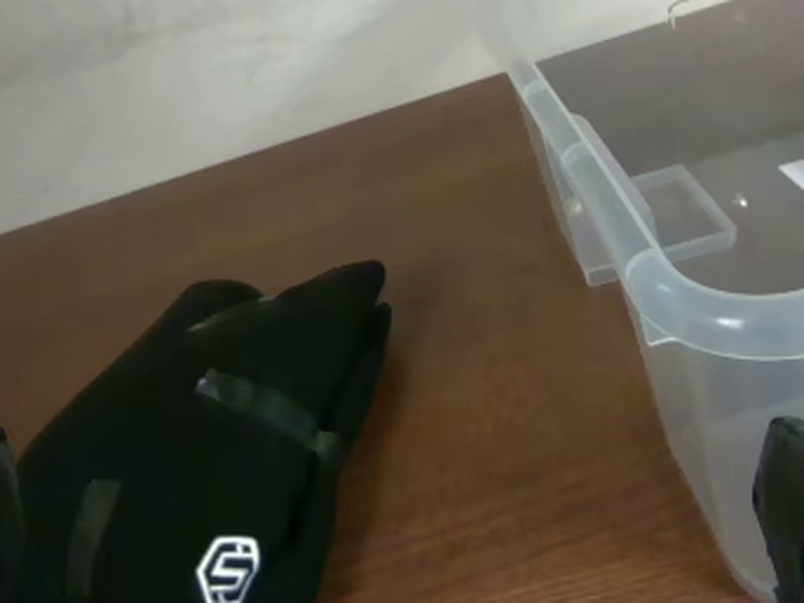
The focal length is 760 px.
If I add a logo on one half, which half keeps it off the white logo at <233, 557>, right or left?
right

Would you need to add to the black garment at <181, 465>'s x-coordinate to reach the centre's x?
yes

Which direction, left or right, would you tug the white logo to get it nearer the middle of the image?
right

